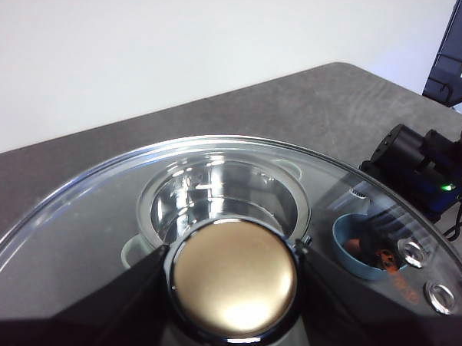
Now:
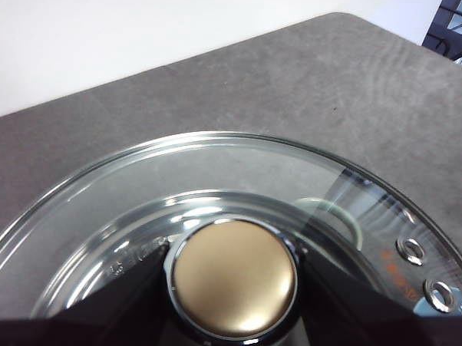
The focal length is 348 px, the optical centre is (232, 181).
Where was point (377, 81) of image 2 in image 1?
[358, 109]
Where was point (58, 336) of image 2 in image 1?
on the gripper
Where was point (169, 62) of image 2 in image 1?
[209, 95]
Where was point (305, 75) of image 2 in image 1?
[304, 104]
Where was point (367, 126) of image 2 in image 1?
[343, 136]
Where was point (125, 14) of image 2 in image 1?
[182, 63]
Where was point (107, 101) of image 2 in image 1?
[166, 118]
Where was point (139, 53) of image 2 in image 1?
[189, 88]
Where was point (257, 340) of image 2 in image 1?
moved
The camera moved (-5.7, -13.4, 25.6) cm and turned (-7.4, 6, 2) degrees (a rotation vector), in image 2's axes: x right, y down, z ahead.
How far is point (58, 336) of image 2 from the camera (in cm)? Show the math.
Same point in image 1: it moves with the camera, so can't triangulate
Depth by eye ≈ 6.4 cm
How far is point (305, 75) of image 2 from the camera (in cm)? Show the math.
Same point in image 1: (304, 104)
Lens distortion: small
Without the rotation = (304, 104) rotated by (7.4, -6, -2) degrees = (265, 55)
Disparity in x = 265 − 305 = -40 px
Pixels from centre = 265 − 232 = 33 px
Depth = (focal length × move right − pixels from centre × move ahead) ÷ disparity = (348 × (-5.7) − 33 × 25.6) ÷ (-40) = (-1983.6 − 844.8) ÷ (-40) = -2828.4 ÷ (-40) = 70.7 cm
